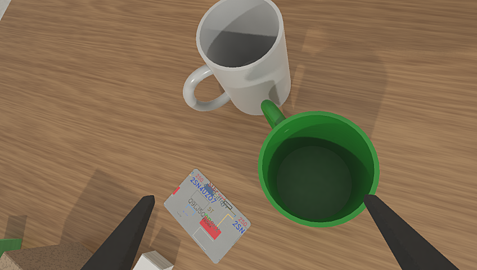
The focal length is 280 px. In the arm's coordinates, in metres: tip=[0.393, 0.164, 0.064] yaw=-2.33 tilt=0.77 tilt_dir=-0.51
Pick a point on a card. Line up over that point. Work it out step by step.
Card: at (207, 215)
Where the gripper would land if lowered straight down: (274, 202)
Gap right in the image ≈ -0.082 m
Gap up in the image ≈ -0.008 m
Image right, in the arm's axes = (cos(yaw), sin(yaw)) = (cos(-2.33), sin(-2.33)) = (-0.688, -0.725)
Image up, in the arm's axes = (-sin(yaw), cos(yaw)) = (0.725, -0.688)
Move = gap right × image right + gap up × image up = -0.082 × (-0.688, -0.725) + (-0.008) × (0.725, -0.688) = (0.051, 0.065) m
Goal = tip + move = (0.393, 0.164) + (0.051, 0.065) = (0.444, 0.229) m
Distance to move = √(0.051² + 0.065²) = 0.083 m
Lined up before the move (within 0.02 m)? 0.083 ≥ 0.02, so no
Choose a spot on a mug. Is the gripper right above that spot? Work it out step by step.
Mug: at (317, 166)
Where the gripper would land if lowered straight down: (274, 202)
Gap right in the image ≈ 0.033 m
Gap up in the image ≈ 0.037 m
Image right, in the arm's axes = (cos(yaw), sin(yaw)) = (cos(-2.33), sin(-2.33)) = (-0.688, -0.725)
Image up, in the arm's axes = (-sin(yaw), cos(yaw)) = (0.725, -0.688)
Move = gap right × image right + gap up × image up = 0.033 × (-0.688, -0.725) + 0.037 × (0.725, -0.688) = (0.004, -0.049) m
Goal = tip + move = (0.393, 0.164) + (0.004, -0.049) = (0.397, 0.115) m
Distance to move = √(0.004² + (-0.049)²) = 0.049 m
Lined up (within 0.02 m)? 0.049 ≥ 0.02, so no
